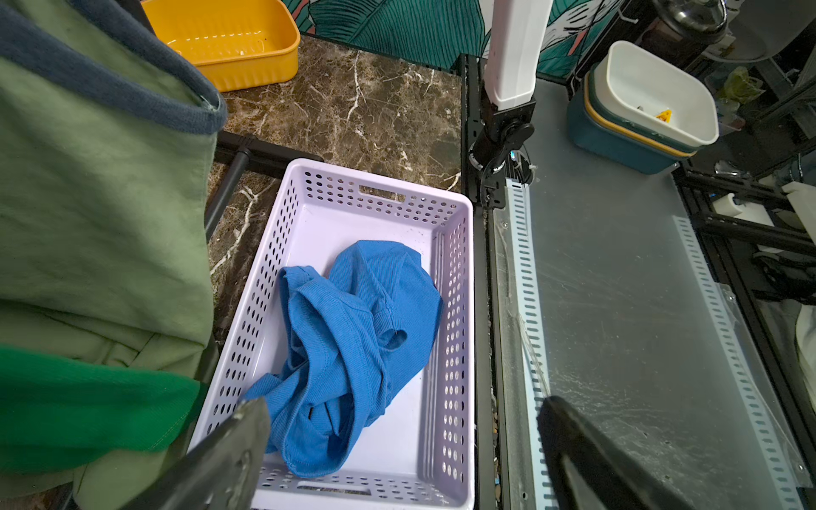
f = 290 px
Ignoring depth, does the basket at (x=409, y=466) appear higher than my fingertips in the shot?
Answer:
nope
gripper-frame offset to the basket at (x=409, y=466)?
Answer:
0.010 m right, 0.276 m down, 0.127 m forward
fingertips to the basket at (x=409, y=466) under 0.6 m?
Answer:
yep
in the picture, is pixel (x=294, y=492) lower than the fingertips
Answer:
yep
